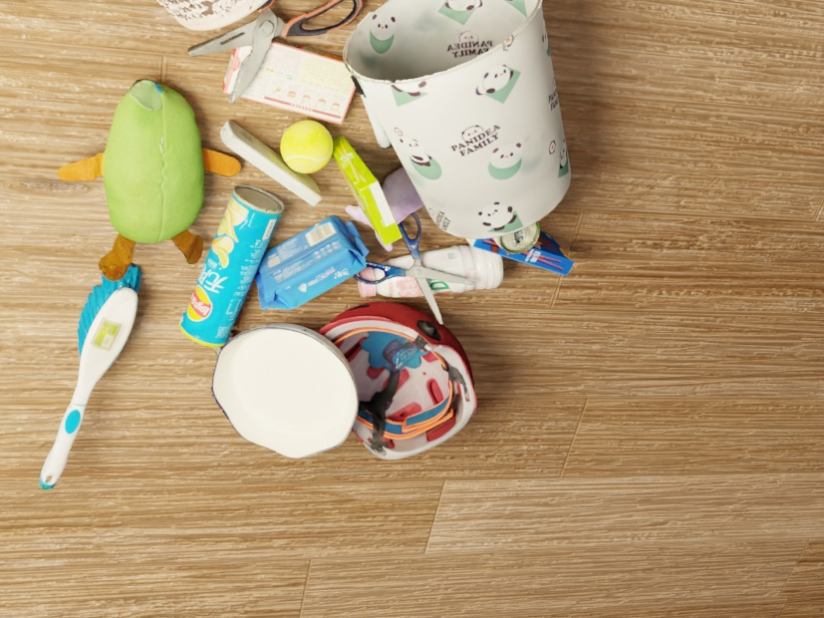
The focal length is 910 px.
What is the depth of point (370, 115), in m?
1.132
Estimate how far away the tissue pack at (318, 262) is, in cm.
120.5
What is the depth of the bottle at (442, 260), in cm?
126.7
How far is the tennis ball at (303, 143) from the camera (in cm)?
113.9
